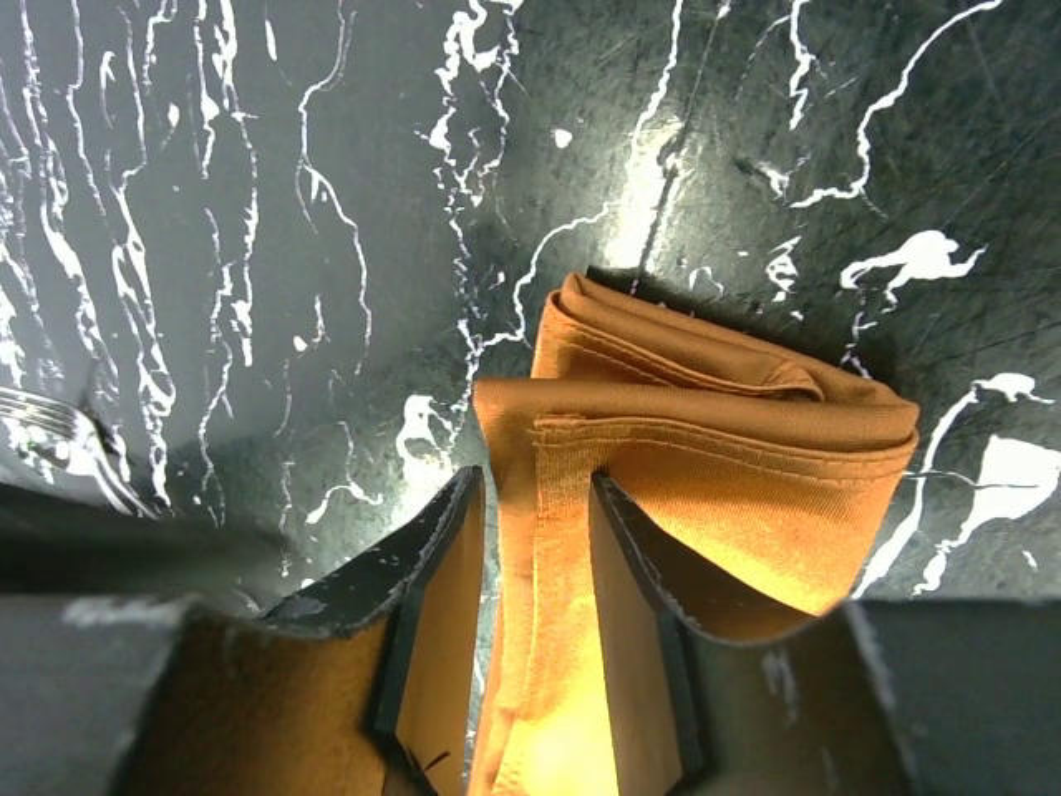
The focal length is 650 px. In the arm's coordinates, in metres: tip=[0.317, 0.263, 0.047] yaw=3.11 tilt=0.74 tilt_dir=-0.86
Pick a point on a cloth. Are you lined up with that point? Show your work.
Cloth: pixel (765, 455)
Going straight down, the gripper lands at: (529, 489)
Error right in the picture ≈ 0.049 m
Error up in the picture ≈ 0.017 m
Picture right, in the arm's axes = (cos(yaw), sin(yaw)) = (cos(3.11), sin(3.11)) = (-1.000, 0.032)
Picture up, in the arm's axes = (-sin(yaw), cos(yaw)) = (-0.032, -1.000)
Move = error right × picture right + error up × picture up = 0.049 × (-1.000, 0.032) + 0.017 × (-0.032, -1.000) = (-0.050, -0.015) m
Target = tip + move = (0.317, 0.263) + (-0.050, -0.015) = (0.267, 0.248) m
Length of the move = √((-0.050)² + (-0.015)²) = 0.052 m
Lined up (within 0.02 m)? 0.052 ≥ 0.02, so no
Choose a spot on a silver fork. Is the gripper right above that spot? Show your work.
Silver fork: pixel (57, 418)
Going straight down, the gripper lands at: (529, 489)
Error right in the picture ≈ -0.336 m
Error up in the picture ≈ -0.059 m (measured parallel to the ground, though from here the point appears above the landing spot)
Picture right, in the arm's axes = (cos(yaw), sin(yaw)) = (cos(3.11), sin(3.11)) = (-1.000, 0.032)
Picture up, in the arm's axes = (-sin(yaw), cos(yaw)) = (-0.032, -1.000)
Move = error right × picture right + error up × picture up = -0.336 × (-1.000, 0.032) + (-0.059) × (-0.032, -1.000) = (0.338, 0.048) m
Target = tip + move = (0.317, 0.263) + (0.338, 0.048) = (0.655, 0.311) m
Length of the move = √(0.338² + 0.048²) = 0.341 m
Lined up (within 0.02 m)? 0.341 ≥ 0.02, so no
